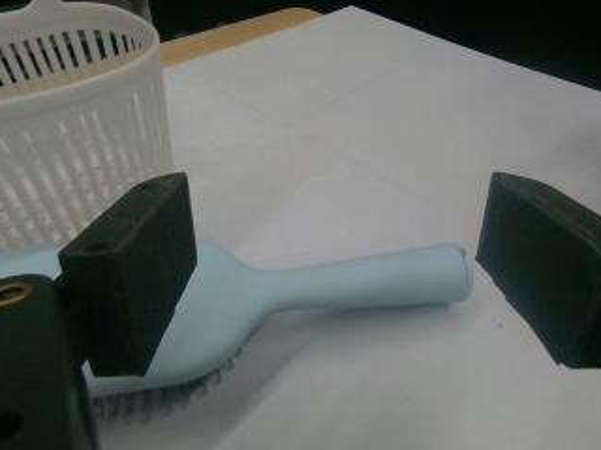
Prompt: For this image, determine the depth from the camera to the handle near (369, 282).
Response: Roughly 18.1 centimetres from the viewpoint.

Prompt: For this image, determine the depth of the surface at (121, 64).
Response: Roughly 23.6 centimetres from the viewpoint.

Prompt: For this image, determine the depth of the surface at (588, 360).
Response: Roughly 7.4 centimetres from the viewpoint.

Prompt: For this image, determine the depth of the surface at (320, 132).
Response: Roughly 32.1 centimetres from the viewpoint.

